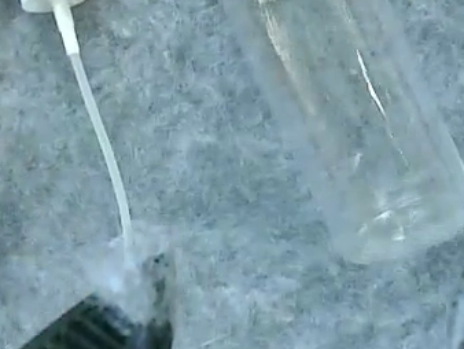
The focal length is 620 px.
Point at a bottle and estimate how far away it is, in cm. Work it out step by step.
Location: (332, 58)
Opposite edges: (266, 93), (400, 30)
Size in pixels = √((400 - 266)² + (93 - 30)²) = 148 px
True size ≈ 4.5 cm
Depth = focal length · true size / size in pixels = 620 · 4.5 / 148 = 18.9 cm
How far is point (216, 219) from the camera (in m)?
0.207
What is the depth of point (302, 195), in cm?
20.3
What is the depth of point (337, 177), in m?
0.201
